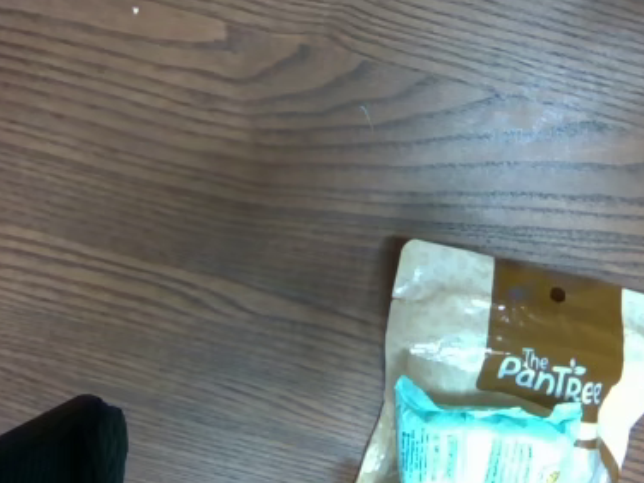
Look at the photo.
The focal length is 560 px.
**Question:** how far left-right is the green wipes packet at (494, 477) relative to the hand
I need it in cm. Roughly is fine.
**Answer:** right: 5cm

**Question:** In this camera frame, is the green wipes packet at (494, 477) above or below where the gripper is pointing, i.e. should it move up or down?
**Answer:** down

